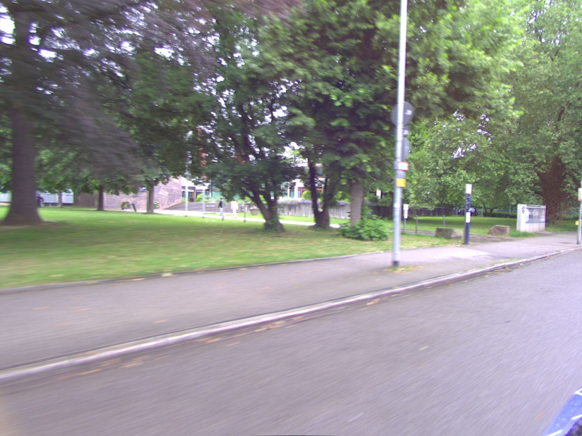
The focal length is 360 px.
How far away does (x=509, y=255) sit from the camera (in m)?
12.2

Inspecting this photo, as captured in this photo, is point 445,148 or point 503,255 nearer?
point 503,255

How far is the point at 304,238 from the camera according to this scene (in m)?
13.8

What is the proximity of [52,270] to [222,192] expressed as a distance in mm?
9702

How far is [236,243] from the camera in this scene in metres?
11.6

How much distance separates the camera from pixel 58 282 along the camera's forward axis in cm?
609

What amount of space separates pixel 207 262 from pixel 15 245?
20.1ft

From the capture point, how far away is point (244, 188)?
1642 cm

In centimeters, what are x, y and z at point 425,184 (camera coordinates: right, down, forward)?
(1046, -250, 2781)

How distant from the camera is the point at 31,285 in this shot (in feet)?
19.3

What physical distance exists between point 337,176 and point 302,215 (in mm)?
24981

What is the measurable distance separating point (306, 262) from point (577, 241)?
1743 centimetres

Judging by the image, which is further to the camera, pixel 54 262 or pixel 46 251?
pixel 46 251

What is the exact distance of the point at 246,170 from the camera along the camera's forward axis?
46.2ft

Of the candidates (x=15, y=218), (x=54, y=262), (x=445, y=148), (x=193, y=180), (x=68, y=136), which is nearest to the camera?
(x=54, y=262)

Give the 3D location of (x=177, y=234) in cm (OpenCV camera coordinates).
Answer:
(-442, 62, 1417)

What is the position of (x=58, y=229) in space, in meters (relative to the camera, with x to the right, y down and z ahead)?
(-9.07, 0.43, 14.27)

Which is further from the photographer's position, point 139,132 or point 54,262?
point 139,132

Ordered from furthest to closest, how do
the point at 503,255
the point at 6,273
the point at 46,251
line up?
1. the point at 503,255
2. the point at 46,251
3. the point at 6,273

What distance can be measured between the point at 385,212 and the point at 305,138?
28.2 metres

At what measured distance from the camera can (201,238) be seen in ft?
43.2

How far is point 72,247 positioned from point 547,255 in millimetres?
15639

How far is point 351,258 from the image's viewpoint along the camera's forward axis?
1023cm
